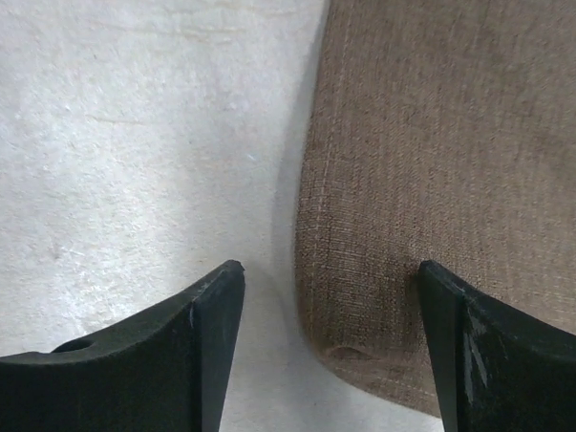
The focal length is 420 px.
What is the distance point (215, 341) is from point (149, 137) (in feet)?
0.263

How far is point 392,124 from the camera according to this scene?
0.520ft

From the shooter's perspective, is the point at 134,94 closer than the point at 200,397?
No

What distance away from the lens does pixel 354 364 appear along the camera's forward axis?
0.513 ft

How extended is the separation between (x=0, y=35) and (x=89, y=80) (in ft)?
0.094

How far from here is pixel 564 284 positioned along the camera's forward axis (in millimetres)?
162

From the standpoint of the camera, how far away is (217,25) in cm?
15.7

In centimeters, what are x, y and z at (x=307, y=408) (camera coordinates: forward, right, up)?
(16.9, 0.8, -7.9)

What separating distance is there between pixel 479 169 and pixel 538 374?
0.121m

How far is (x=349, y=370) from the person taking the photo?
0.161 metres

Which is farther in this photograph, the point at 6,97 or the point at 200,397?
the point at 6,97

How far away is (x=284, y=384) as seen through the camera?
167 millimetres

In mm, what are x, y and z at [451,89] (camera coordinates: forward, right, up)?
(163, 66, 51)

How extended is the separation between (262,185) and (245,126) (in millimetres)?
23

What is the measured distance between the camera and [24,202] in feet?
0.497

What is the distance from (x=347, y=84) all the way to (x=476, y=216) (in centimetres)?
7.3

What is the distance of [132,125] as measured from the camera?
0.507 ft

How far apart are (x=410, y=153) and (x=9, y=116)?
0.141 metres

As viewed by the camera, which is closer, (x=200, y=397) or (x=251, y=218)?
(x=200, y=397)

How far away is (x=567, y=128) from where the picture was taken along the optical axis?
0.164 m

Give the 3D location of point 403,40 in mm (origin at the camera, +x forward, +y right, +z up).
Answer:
(159, 45, 69)
